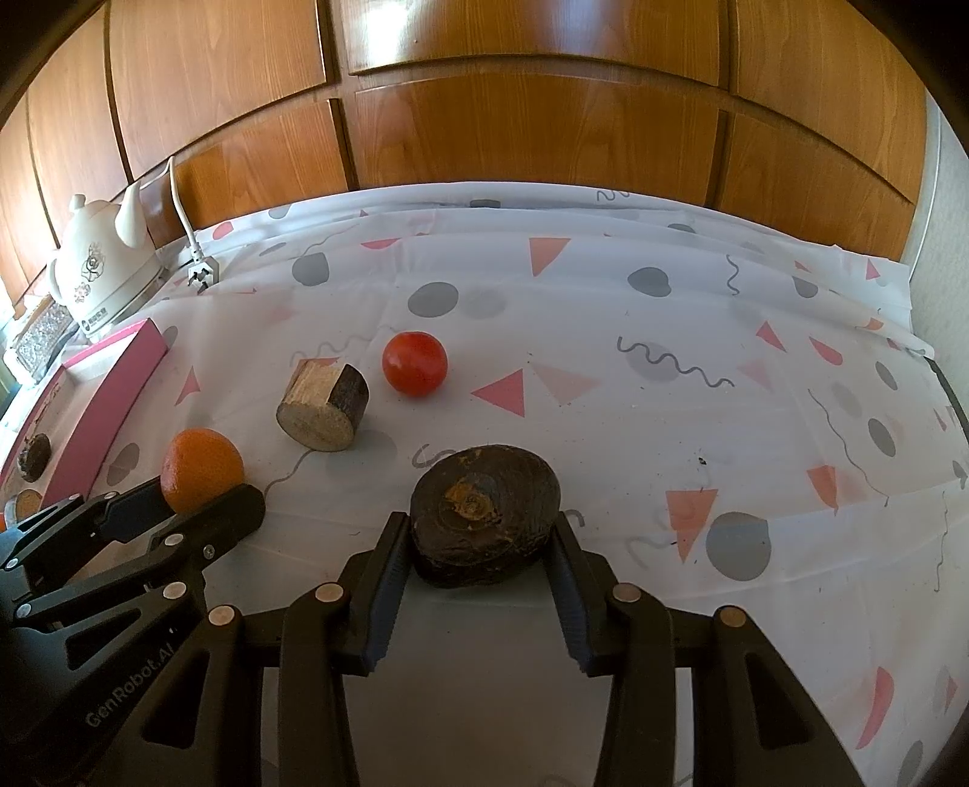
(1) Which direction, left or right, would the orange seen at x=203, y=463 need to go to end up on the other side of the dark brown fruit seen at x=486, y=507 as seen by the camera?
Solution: right
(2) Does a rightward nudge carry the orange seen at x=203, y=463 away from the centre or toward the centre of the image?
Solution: toward the centre
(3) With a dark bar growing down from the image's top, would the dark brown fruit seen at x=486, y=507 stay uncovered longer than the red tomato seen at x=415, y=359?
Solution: yes
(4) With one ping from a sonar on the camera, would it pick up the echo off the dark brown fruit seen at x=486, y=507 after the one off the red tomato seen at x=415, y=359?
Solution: no
